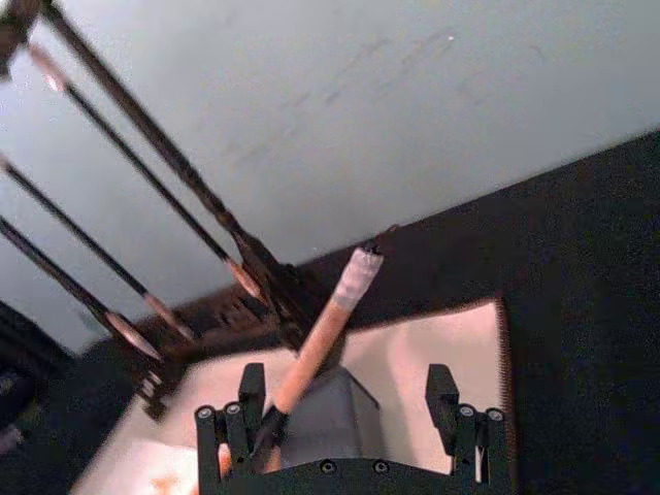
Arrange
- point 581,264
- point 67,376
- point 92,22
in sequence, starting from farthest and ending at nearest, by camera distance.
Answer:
point 67,376, point 92,22, point 581,264

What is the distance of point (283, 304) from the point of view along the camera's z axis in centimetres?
32.7

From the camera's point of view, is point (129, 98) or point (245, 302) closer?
point (129, 98)

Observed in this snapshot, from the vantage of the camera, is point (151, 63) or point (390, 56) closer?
point (390, 56)

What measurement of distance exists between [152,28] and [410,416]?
431 mm

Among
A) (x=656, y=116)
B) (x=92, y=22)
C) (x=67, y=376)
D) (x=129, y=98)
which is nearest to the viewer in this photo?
(x=129, y=98)

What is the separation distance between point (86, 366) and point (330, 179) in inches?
26.71

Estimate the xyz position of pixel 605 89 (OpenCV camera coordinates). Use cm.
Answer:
(23.2, -13.3, 33.6)

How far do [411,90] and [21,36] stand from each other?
0.986 feet

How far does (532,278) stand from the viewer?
0.303 m

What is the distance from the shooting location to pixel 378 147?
0.427m

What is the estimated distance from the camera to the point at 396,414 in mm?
286

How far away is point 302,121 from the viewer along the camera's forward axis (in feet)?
1.412

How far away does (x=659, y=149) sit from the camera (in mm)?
322

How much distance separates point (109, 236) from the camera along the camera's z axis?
663 millimetres

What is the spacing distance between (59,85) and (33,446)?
0.683 meters

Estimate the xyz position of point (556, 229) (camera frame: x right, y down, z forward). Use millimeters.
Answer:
(184, -15, 325)

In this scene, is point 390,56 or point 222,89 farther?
point 222,89

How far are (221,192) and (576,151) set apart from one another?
1.321 ft

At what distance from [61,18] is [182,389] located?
40.6 centimetres

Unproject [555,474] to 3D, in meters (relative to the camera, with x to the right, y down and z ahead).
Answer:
(0.114, 0.114, 0.202)

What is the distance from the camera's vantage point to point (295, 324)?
33.2 centimetres

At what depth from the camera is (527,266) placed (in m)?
0.316
